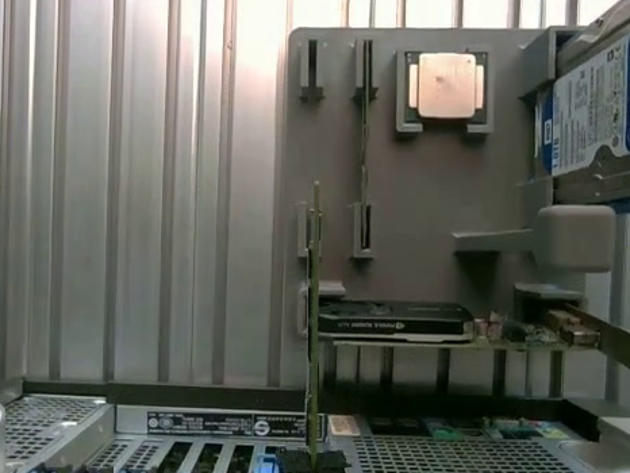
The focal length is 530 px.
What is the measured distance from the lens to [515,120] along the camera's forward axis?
37.9 cm

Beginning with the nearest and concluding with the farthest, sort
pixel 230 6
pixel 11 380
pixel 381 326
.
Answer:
pixel 381 326, pixel 11 380, pixel 230 6

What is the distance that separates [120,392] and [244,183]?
16.9 cm

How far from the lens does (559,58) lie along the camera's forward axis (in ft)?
1.116

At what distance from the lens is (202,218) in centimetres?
37.5

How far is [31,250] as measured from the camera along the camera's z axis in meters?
0.370

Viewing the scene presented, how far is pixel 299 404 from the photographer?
1.173ft

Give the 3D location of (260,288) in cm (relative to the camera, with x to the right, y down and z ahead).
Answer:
(-3.9, 3.7, 37.3)

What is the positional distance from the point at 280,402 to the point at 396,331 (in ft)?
0.358

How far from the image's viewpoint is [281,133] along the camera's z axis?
380mm

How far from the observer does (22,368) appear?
0.367 meters

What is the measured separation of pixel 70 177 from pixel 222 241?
118 millimetres

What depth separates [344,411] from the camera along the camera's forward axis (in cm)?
35.8

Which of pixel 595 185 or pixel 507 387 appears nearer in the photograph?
pixel 595 185

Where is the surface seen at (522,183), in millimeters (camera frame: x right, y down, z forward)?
(142, -36, 376)

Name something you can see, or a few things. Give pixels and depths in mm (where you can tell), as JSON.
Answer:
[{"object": "ram", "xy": [314, 330]}, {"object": "grey holder", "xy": [422, 208], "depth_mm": 374}]

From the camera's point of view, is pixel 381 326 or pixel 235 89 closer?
pixel 381 326

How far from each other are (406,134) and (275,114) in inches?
3.63
